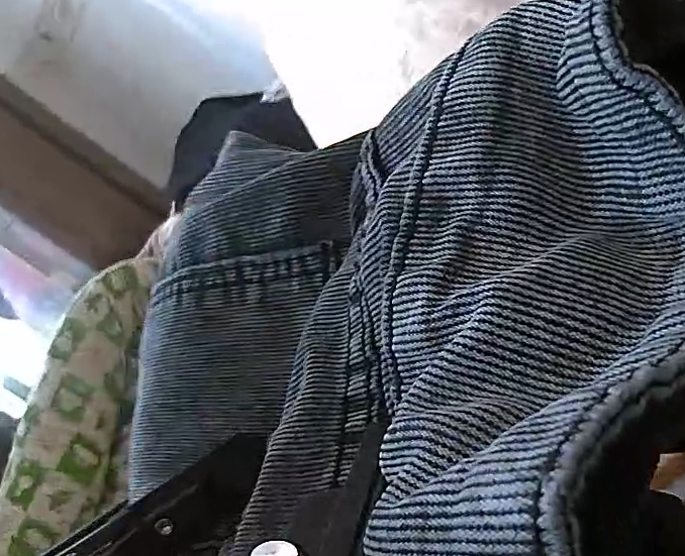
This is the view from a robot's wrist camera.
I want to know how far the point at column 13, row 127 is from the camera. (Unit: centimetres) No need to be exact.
The camera is 119 cm from the point at column 13, row 127.
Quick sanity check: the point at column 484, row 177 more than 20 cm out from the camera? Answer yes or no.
no
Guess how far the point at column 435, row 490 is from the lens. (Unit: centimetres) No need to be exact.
Its depth is about 8 cm.
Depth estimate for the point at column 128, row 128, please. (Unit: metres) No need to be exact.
Its depth is about 1.32 m.
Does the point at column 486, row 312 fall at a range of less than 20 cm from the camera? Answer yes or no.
yes
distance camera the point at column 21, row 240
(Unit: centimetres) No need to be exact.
Looks like 117 cm.
